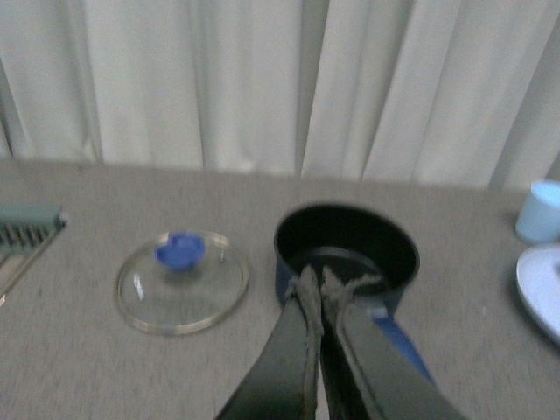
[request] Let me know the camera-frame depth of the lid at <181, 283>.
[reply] The range from the camera to the lid at <181, 283> is 18.0 in.
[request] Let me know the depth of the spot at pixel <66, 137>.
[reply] The range from the camera to the spot at pixel <66, 137> is 26.7 in.
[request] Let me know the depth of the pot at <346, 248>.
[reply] The range from the camera to the pot at <346, 248> is 19.9 in.
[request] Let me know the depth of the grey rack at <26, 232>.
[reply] The range from the camera to the grey rack at <26, 232> is 22.5 in.
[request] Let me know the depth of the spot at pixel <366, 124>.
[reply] The range from the camera to the spot at pixel <366, 124> is 25.6 in.
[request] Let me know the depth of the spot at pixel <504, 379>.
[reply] The range from the camera to the spot at pixel <504, 379> is 14.7 in.
